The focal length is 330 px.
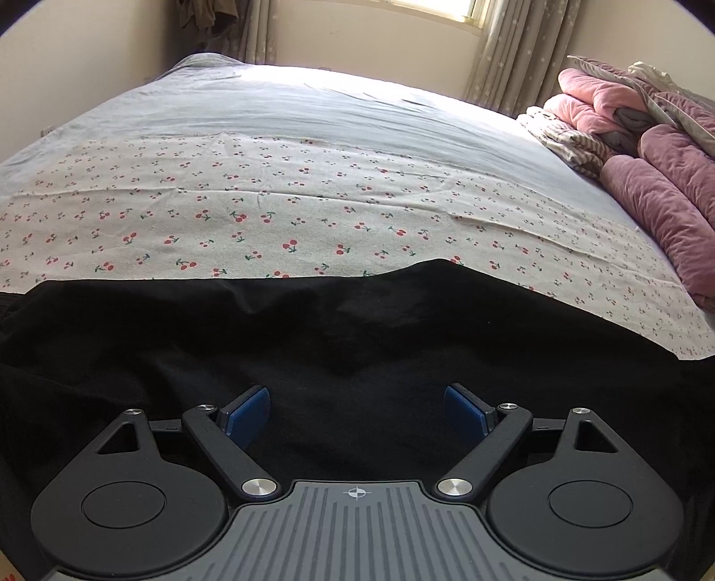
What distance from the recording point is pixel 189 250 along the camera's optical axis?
0.260 meters

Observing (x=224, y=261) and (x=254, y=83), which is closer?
(x=224, y=261)

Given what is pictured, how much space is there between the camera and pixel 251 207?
0.312 meters

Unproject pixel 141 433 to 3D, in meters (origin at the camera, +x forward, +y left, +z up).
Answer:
(0.072, 0.059, -0.034)

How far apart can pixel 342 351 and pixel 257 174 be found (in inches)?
10.48

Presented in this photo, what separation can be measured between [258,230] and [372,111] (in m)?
0.574

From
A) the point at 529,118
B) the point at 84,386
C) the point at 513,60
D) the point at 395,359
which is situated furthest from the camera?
the point at 513,60

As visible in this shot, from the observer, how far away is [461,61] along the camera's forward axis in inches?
71.14

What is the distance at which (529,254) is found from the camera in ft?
1.166

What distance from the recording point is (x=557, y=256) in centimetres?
37.3

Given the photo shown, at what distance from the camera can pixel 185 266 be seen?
24.5cm

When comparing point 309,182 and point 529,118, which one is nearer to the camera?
point 309,182

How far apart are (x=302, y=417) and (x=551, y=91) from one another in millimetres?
2712

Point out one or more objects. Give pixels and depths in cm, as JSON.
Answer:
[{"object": "cherry-print bed", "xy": [313, 201], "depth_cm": 33.9}]

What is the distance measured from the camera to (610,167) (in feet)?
2.389

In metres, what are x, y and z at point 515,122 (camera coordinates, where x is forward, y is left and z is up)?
(1.161, -0.676, 0.802)

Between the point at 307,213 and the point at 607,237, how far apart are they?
0.560 metres

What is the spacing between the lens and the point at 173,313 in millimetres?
181
